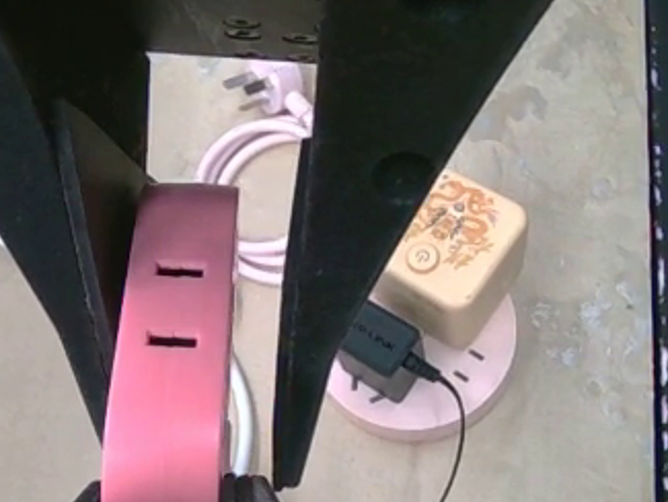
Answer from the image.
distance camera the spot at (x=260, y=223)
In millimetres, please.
505 millimetres.
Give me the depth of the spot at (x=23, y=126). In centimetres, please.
That's 10.6 centimetres.
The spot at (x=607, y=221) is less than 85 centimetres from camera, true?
yep
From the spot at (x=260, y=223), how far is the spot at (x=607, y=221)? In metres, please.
The distance is about 0.184 metres.
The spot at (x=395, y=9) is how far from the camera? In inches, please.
It's roughly 3.3 inches from the lens.
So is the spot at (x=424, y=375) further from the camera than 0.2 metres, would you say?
yep
